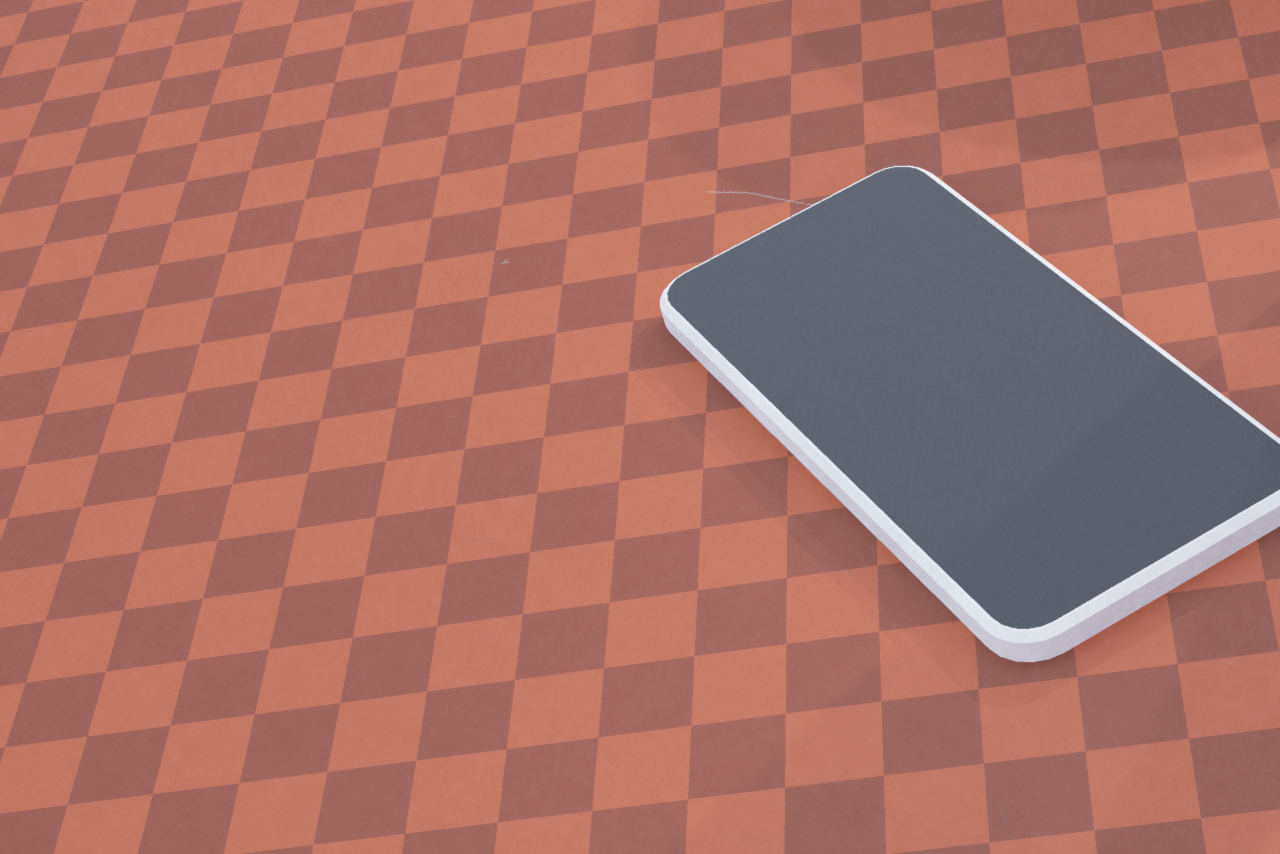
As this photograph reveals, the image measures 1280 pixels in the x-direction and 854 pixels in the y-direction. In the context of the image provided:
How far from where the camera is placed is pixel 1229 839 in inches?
16.51

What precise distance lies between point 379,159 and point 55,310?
0.294ft

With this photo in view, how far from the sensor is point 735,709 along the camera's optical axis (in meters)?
0.468

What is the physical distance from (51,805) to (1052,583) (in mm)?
199

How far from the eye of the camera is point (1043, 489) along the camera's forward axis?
1.578ft

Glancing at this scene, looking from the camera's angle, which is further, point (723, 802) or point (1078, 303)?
point (1078, 303)

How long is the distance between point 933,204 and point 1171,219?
0.170ft

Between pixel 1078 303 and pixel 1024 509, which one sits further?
pixel 1078 303

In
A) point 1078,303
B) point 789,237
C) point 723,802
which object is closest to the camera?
point 723,802

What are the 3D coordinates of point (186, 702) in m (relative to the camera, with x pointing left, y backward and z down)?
(0.091, -0.506, 0.055)

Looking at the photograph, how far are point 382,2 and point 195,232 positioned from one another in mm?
104

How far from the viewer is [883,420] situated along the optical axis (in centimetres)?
50.7

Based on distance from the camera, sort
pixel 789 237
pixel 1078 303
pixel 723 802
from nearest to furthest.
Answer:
1. pixel 723 802
2. pixel 1078 303
3. pixel 789 237

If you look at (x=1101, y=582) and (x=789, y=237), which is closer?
(x=1101, y=582)

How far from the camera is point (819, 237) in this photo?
1.832 ft

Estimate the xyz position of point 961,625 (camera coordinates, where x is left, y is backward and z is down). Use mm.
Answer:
(-60, -471, 37)

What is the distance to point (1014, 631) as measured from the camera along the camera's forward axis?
1.494 feet

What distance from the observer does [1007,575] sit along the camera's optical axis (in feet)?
1.529

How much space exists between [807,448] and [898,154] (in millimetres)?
110

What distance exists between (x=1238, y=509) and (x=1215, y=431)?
2.2 cm

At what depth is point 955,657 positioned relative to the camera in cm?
46.5

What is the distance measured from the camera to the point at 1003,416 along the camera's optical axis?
1.638 feet

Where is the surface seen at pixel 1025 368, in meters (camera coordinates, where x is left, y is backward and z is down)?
(-0.078, -0.509, -0.012)
